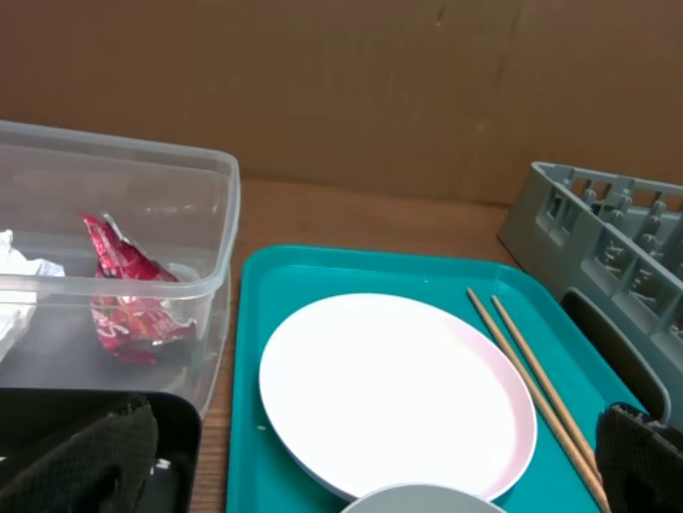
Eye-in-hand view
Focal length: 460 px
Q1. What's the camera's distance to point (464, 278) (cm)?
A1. 47.4

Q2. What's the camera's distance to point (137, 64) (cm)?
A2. 52.2

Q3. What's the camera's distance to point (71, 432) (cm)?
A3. 7.6

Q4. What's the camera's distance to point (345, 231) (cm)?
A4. 52.6

